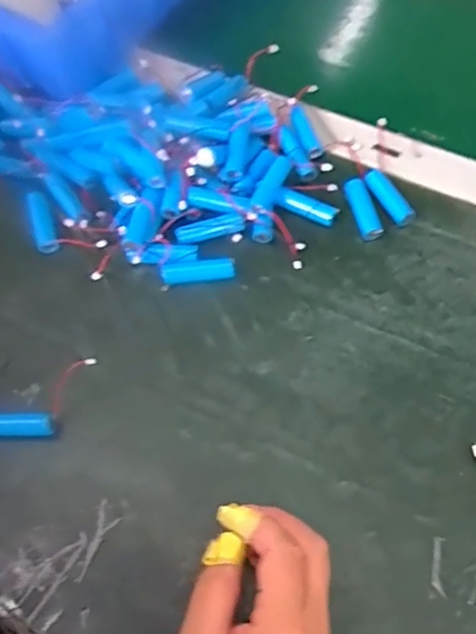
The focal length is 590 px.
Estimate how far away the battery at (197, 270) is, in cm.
43.3
